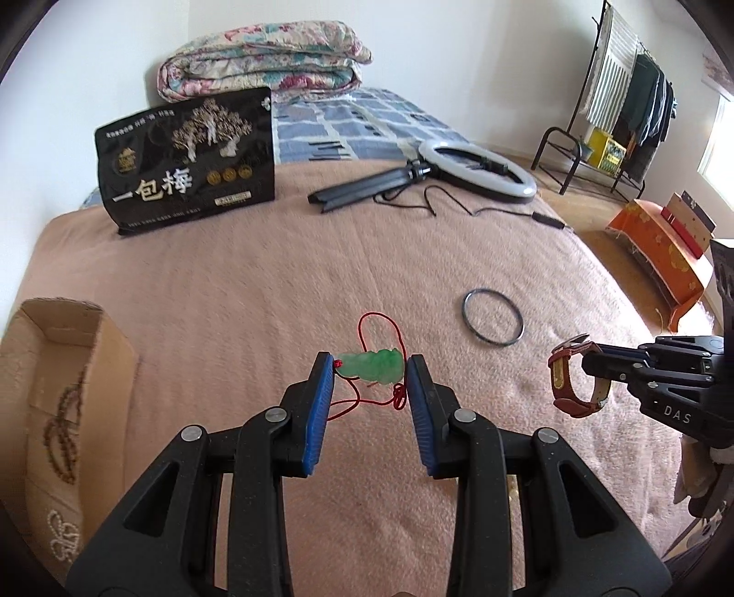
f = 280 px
Operator: In this picture, how far from the camera is the black pouch at [188, 161], in centimeters?
Robot: 25.6 cm
Operator: Find the depth of the point at [501, 204]. Report lengths in centimeters.
Robot: 41.8 cm
Operator: Given 10 cm, is the point at [591, 287] nearer the camera than that? (Y/N)
Robot: N
Operator: Of the point at [207, 453] and the point at [290, 144], which sits deeper in the scene?
Robot: the point at [290, 144]
Operator: Out of the point at [558, 335] and the point at [569, 408], which one is the farther away?
Robot: the point at [558, 335]
Operator: How far apart, point to point, are the black pouch at [188, 161] and the point at [290, 144], in centimeters?
Robot: 29.9 cm
